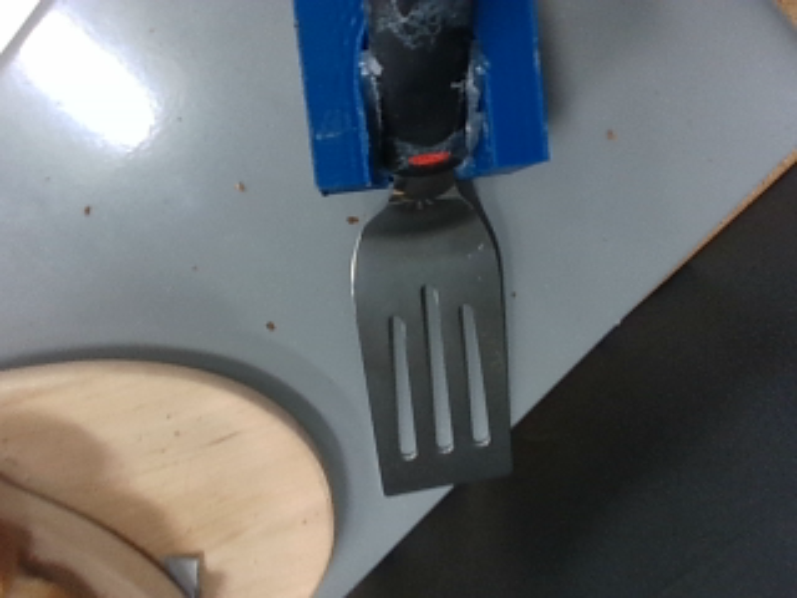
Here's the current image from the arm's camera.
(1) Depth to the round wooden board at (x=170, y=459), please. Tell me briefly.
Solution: Close to 21.0 cm.
